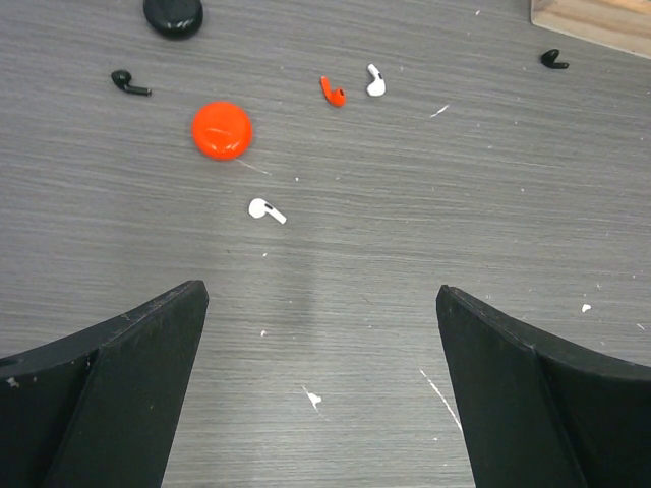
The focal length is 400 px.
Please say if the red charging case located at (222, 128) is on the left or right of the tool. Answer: Left
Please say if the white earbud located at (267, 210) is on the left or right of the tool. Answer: Left
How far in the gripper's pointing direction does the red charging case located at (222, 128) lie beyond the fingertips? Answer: 198mm
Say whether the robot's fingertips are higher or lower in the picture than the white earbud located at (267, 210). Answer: Lower
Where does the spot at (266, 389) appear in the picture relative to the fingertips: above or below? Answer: Below
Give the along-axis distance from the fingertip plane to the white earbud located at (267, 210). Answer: 151mm
